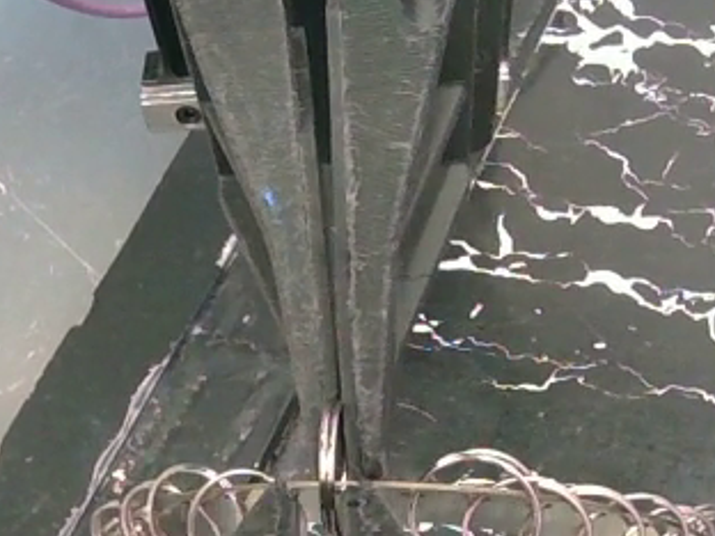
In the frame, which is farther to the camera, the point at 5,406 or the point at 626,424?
the point at 5,406

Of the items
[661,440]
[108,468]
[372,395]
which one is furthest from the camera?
[108,468]

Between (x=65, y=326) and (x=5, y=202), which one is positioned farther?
(x=5, y=202)

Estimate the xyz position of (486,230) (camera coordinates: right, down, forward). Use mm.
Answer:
(58, -16, 415)

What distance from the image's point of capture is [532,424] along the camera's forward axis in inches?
14.24

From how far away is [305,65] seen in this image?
152mm

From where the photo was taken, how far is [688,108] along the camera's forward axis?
43.0cm

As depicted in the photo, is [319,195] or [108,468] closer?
[319,195]

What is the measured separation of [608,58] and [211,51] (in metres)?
0.350

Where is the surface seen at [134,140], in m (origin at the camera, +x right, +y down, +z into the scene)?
(-0.119, -0.066, 0.486)

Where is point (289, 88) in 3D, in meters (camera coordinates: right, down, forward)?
(-0.011, -0.027, 0.143)

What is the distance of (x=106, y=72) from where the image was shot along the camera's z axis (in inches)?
20.38

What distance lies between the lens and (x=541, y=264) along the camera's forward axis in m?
0.400

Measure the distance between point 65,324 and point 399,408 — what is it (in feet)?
0.562

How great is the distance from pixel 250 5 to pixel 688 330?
28.4cm

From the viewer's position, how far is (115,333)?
16.62 inches

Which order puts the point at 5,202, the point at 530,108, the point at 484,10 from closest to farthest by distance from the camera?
the point at 484,10 → the point at 530,108 → the point at 5,202

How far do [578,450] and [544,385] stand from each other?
31 millimetres

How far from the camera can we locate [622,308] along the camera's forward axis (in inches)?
15.04

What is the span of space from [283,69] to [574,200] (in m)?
0.293

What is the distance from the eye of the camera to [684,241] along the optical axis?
39.4cm

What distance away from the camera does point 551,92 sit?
1.475ft

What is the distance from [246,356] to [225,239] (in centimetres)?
6.4
